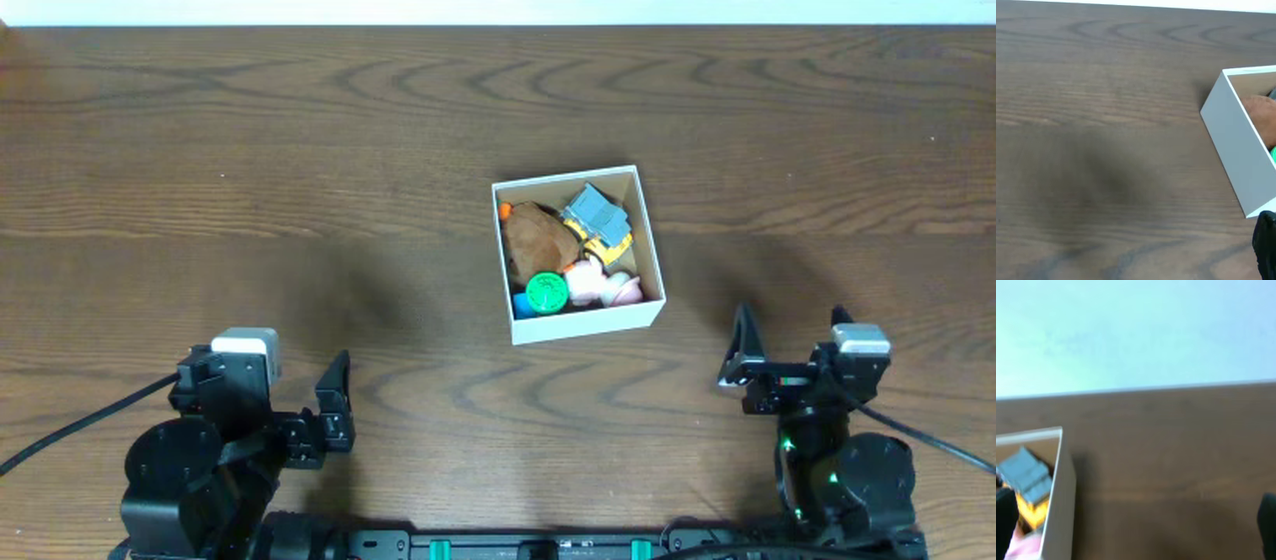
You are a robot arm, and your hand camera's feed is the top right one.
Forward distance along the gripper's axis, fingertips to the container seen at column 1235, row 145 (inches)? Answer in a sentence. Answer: Along where the gripper points, the separation between its tips and the container seen at column 1235, row 145 is 10.2 inches.
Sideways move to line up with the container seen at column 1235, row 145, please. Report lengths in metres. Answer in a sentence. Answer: The off-center distance of the container seen at column 1235, row 145 from the gripper centerline is 0.161 metres to the right.
